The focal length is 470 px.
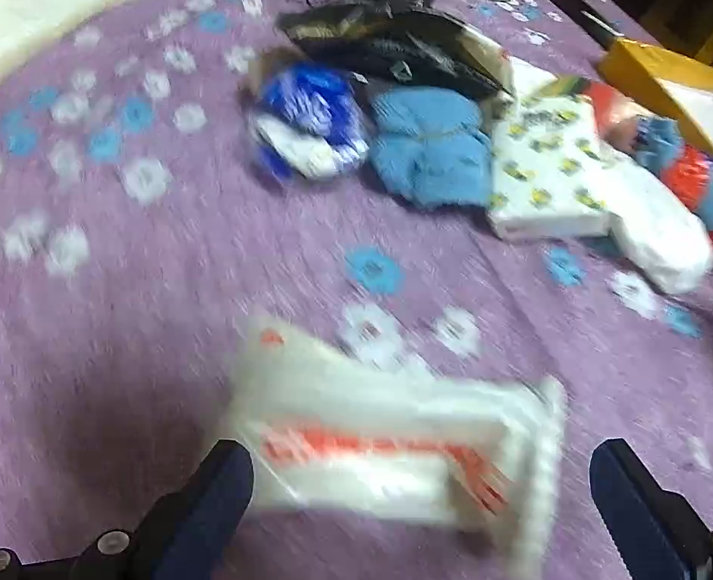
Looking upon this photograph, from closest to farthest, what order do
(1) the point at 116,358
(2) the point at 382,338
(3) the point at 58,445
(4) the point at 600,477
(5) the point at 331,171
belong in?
(4) the point at 600,477 → (3) the point at 58,445 → (1) the point at 116,358 → (2) the point at 382,338 → (5) the point at 331,171

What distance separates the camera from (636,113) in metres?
0.248

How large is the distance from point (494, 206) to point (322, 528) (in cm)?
14.9

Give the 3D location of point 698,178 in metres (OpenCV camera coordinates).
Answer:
(0.186, -0.065, 0.203)

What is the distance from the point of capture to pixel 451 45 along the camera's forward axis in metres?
0.195

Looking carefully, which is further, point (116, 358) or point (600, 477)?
point (116, 358)

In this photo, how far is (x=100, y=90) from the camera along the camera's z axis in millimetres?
220

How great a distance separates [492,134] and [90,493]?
0.734 ft

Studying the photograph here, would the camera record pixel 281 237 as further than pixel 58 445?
Yes

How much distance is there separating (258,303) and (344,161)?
0.069 metres

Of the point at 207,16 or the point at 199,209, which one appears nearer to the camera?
the point at 199,209

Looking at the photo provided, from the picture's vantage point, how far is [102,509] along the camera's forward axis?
0.118 meters

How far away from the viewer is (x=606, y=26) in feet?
1.469

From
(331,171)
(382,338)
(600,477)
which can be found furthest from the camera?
(331,171)

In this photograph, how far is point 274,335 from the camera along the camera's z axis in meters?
0.161

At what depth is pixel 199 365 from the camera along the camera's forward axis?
152 millimetres

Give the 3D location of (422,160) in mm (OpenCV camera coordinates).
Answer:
(27, -55, 192)

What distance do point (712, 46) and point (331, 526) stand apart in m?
2.477

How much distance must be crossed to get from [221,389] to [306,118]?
11.7 cm

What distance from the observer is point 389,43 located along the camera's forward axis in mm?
195

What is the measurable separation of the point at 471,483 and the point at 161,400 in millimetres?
104

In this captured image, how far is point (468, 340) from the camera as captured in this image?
17.6 cm

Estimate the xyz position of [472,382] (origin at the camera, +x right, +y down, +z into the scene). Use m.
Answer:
(0.042, 0.034, 0.166)
